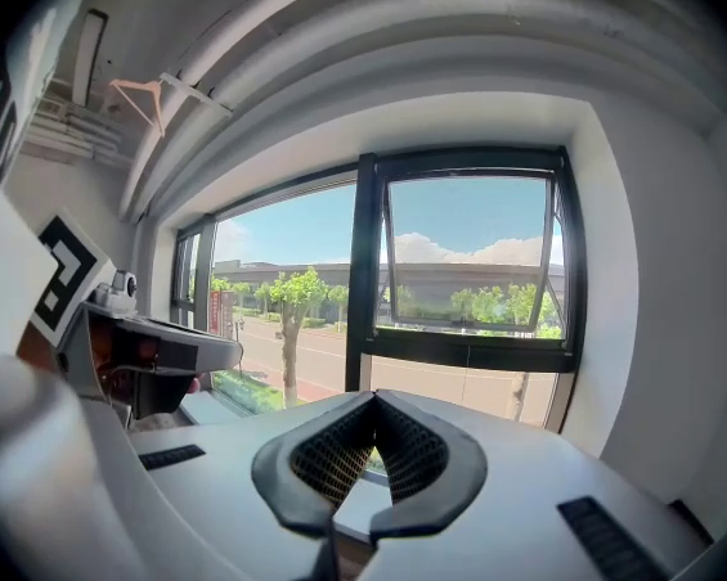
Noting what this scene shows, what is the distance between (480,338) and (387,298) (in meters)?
0.418

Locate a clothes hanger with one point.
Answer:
(148, 94)

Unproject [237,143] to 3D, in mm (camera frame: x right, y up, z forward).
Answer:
(-737, 847, 870)

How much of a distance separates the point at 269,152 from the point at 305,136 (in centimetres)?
22.3

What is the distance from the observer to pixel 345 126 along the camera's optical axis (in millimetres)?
654

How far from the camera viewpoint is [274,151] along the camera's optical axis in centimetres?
79.2

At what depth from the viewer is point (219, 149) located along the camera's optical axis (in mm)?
951

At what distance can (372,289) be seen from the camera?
81.6cm

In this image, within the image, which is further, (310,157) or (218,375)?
(218,375)

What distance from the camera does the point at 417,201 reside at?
832 millimetres

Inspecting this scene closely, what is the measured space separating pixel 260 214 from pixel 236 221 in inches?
13.27

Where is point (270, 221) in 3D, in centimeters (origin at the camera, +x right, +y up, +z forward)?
(-63.3, 46.8, 123.4)

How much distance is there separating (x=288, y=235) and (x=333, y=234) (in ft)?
1.126

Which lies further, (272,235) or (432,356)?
(272,235)

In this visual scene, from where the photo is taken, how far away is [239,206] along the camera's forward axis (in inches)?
51.43

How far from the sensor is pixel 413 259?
83.3 cm

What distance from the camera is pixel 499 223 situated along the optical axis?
69.1 centimetres

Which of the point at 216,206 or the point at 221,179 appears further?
the point at 216,206
